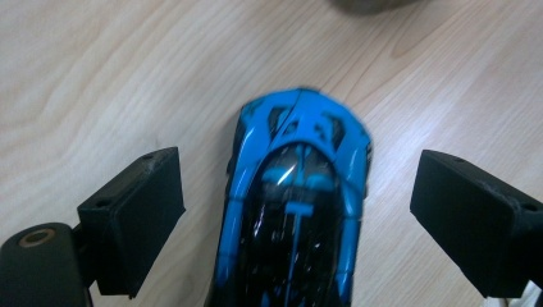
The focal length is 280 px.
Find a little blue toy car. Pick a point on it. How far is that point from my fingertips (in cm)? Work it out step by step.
Where the fingertips would meet: at (295, 172), depth ≈ 11.4 cm
Little blue toy car: at (299, 165), depth ≈ 12.3 cm
Ahead = object depth - fingertip depth = 12.3 - 11.4 = 0.9 cm
Right of the fingertips ≈ 0.2 cm
Down from the fingertips ≈ -0.2 cm
Total distance = √(ahead² + right² + down²) = √(0.9² + 0.2² + (-0.2)²) = 0.9 cm
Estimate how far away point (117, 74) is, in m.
0.157
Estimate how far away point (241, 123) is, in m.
0.132
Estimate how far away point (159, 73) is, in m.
0.159
